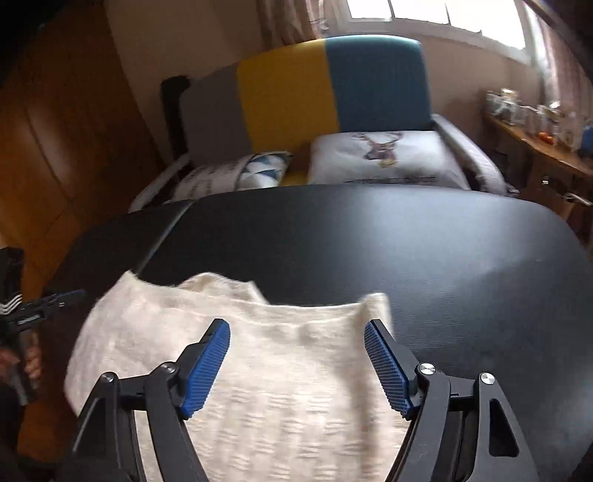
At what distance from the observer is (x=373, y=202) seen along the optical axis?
1.288ft

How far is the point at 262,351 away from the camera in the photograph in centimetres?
24.1

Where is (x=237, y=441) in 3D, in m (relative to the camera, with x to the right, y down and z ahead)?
(-0.058, 0.184, 0.173)

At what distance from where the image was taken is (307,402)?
0.195 metres

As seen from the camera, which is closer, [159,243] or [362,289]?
[362,289]

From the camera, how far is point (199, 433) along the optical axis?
180 mm

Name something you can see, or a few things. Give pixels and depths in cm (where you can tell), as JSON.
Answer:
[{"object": "sofa", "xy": [333, 85], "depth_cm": 64.2}, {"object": "bright window", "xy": [437, 14]}, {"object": "cluttered wooden side table", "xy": [548, 148]}, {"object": "cream knitted sweater", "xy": [281, 370], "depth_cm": 22.4}, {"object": "black worktop", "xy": [407, 241], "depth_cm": 31.5}]

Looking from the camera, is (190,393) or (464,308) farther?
(464,308)

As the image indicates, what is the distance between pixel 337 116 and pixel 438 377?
87.5 centimetres

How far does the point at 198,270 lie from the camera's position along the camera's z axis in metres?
0.375

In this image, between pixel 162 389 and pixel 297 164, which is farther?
pixel 297 164

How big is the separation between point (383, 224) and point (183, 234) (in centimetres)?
41.0

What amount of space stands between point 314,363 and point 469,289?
0.225 m

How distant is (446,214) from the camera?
336 mm

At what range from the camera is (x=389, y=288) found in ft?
0.899

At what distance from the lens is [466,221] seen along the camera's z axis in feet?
1.032

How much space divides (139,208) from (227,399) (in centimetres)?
87.1

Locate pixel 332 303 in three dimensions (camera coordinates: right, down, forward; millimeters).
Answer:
(47, 53, 277)
